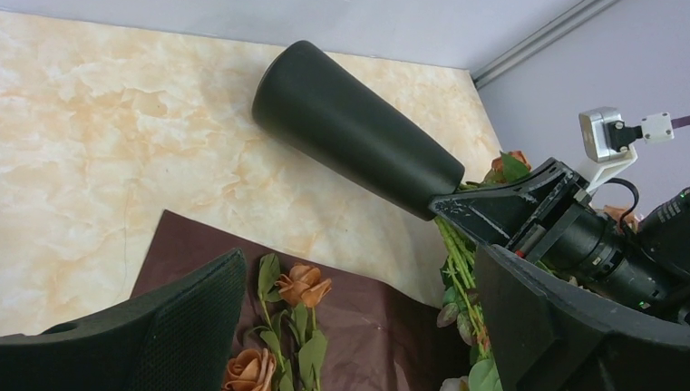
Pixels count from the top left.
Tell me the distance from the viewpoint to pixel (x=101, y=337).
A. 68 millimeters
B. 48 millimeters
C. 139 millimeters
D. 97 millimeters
A
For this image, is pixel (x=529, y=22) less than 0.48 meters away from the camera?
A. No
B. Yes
A
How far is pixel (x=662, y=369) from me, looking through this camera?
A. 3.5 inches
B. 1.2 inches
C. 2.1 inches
C
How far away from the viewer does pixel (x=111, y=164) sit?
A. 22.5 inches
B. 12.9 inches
B
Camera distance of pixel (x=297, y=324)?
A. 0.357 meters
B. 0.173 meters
A
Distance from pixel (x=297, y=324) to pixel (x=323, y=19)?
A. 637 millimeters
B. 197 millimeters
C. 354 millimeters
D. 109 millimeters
C
